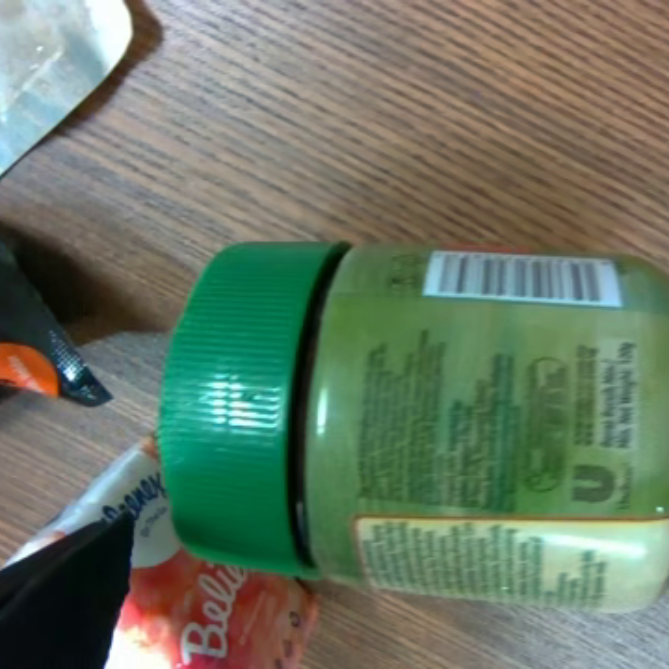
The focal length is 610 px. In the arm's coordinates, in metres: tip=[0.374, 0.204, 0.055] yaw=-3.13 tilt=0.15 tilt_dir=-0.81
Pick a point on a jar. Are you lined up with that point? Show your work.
Jar: pixel (428, 426)
Going straight down, the gripper lands at: (414, 554)
Offset right in the image ≈ 0.002 m
Offset up in the image ≈ 0.025 m
Image right, in the arm's axes = (cos(yaw), sin(yaw)) = (cos(-3.13), sin(-3.13)) = (-1.000, -0.012)
Image up, in the arm's axes = (-sin(yaw), cos(yaw)) = (0.012, -1.000)
Move = offset right × image right + offset up × image up = 0.002 × (-1.000, -0.012) + 0.025 × (0.012, -1.000) = (-0.002, -0.025) m
New position = tip + move = (0.374, 0.204) + (-0.002, -0.025) = (0.372, 0.179) m
Length of the move = √((-0.002)² + (-0.025)²) = 0.025 m
Lined up (within 0.02 m)? 0.025 ≥ 0.02, so no
